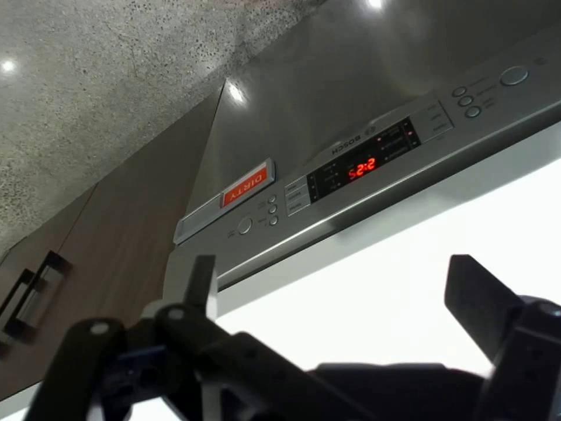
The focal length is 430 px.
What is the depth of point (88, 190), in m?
1.216
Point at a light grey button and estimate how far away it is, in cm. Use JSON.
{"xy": [514, 75], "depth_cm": 36.3}
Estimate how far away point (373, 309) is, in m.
0.439
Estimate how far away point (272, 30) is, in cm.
99.6
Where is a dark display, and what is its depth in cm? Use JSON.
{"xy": [397, 139], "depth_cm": 41.1}
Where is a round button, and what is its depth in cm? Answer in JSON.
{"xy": [473, 111], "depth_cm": 36.9}
